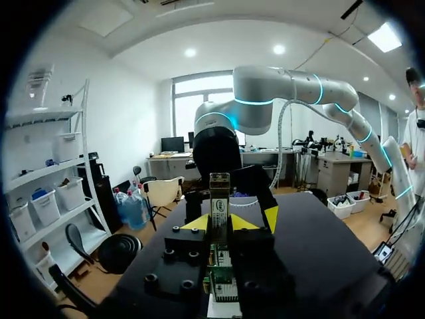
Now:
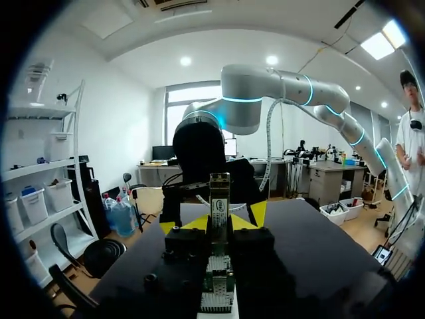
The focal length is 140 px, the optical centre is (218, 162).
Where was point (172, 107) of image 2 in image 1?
[179, 99]
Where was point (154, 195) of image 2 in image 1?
[165, 188]
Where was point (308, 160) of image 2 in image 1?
[317, 151]
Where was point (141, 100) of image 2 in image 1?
[147, 93]
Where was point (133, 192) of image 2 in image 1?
[144, 186]
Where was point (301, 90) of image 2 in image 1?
[311, 90]
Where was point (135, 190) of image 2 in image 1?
[146, 184]
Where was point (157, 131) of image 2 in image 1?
[165, 123]
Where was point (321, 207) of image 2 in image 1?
[329, 199]
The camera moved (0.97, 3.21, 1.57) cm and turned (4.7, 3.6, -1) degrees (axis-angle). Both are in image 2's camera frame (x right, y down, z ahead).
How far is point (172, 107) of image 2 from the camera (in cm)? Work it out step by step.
Match in image 1: (179, 99)
Lens distortion: too large to triangulate
Depth by eye ≈ 315.6 cm
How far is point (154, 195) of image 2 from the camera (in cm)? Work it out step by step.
Match in image 1: (165, 188)
Lens distortion: too large to triangulate
Depth by eye ≈ 127.9 cm
